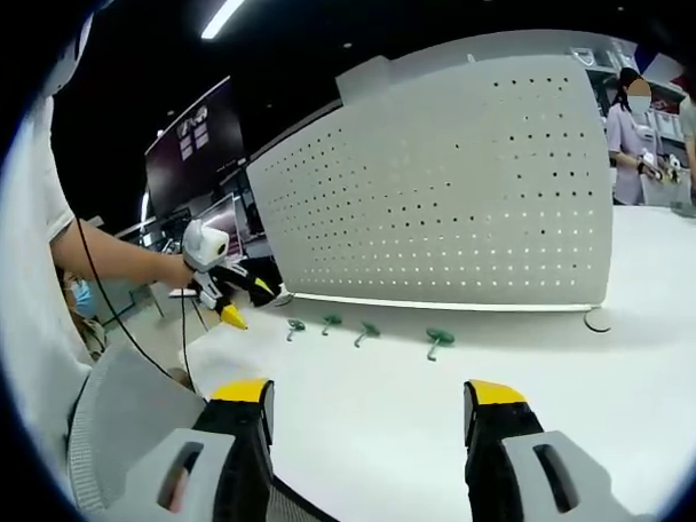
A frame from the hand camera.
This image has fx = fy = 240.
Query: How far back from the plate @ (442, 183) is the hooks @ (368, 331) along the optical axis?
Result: Depth-wise, the hooks @ (368, 331) exceeds the plate @ (442, 183) by 85 mm.
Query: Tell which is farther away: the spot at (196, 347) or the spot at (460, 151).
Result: Comparing the spot at (460, 151) and the spot at (196, 347), the more distant object is the spot at (196, 347).
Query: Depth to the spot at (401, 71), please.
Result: The camera is separated from the spot at (401, 71) by 2246 mm.
